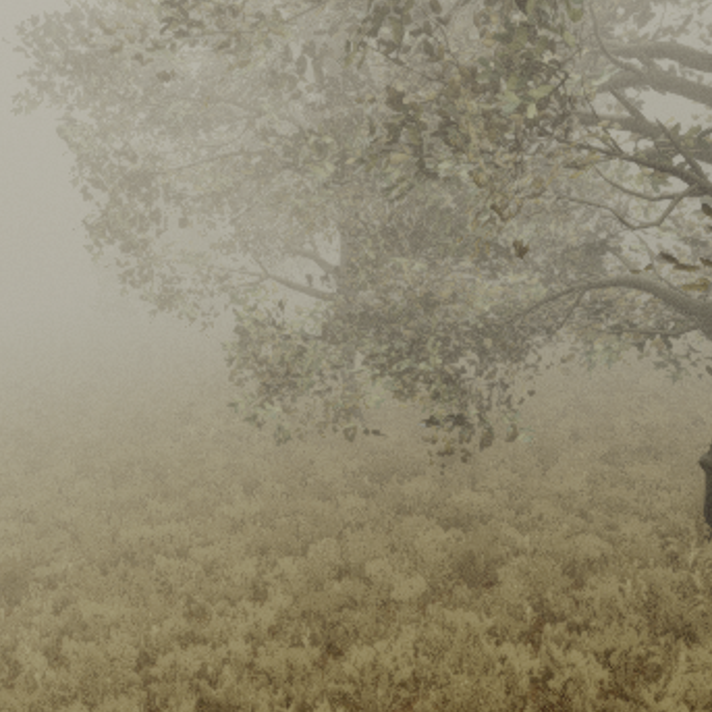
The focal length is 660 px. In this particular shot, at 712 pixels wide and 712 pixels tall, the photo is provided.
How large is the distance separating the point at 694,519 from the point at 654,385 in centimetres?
1029

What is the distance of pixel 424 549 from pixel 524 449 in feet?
18.6

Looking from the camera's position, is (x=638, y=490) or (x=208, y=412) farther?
(x=208, y=412)

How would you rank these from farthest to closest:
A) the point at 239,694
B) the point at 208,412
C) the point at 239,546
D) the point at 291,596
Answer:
the point at 208,412 > the point at 239,546 > the point at 291,596 > the point at 239,694

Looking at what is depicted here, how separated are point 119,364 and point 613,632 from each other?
22.7m

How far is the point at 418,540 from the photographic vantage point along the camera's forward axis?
31.1ft

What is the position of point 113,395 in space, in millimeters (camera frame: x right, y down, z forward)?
(-8290, 1343, 21458)

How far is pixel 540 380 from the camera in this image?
20462 mm

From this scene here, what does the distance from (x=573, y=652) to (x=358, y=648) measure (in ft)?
7.06

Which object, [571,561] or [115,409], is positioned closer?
[571,561]

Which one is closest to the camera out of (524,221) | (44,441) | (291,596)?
(291,596)

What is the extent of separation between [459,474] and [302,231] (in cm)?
928

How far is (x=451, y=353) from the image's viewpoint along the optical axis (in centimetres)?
1215

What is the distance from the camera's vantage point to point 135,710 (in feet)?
21.1

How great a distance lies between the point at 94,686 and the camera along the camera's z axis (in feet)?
22.6

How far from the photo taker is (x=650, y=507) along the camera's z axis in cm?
1174

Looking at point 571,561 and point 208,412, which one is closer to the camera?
point 571,561

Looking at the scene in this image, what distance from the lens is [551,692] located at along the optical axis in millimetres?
7574

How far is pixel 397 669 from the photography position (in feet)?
24.8

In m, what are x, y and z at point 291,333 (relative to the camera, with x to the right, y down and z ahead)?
(-1.27, -0.43, 12.29)

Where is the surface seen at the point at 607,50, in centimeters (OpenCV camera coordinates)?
(343, -433, 1006)

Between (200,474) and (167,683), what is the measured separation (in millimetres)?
6103
